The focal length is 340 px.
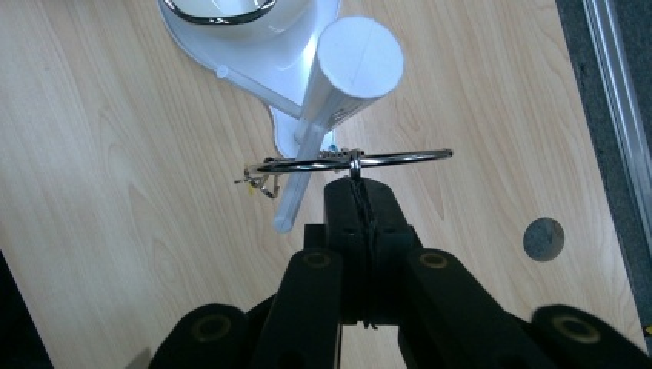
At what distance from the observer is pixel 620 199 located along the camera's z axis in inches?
41.33

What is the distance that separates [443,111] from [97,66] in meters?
0.33

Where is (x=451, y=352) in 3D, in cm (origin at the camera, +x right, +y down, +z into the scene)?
(1.9, 2.6, 5.1)

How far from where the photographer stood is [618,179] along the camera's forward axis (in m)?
1.04

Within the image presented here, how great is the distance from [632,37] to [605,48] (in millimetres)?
109

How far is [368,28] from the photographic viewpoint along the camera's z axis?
77 millimetres

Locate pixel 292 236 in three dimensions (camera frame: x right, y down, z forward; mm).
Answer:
(-32, 51, 332)

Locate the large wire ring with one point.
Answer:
(385, 159)

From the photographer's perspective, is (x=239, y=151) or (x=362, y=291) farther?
(x=239, y=151)

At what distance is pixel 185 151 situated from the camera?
0.31 metres

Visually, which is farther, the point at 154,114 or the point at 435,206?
the point at 435,206

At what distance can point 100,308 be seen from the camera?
31.5 centimetres

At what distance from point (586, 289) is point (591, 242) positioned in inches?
2.17

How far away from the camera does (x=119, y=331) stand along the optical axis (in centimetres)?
31.9

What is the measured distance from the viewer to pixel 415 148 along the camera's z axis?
34.0 cm

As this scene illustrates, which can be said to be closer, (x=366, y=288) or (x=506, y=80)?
(x=366, y=288)

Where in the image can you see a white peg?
(292,191)

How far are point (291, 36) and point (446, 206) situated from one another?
23.0 centimetres

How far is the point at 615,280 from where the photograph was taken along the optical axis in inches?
14.93
